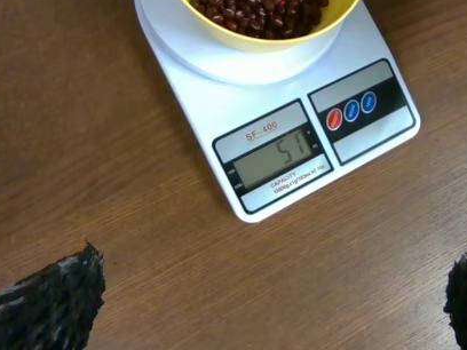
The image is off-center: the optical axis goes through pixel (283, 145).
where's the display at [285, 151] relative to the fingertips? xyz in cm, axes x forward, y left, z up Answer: (15.9, -0.3, 2.9)
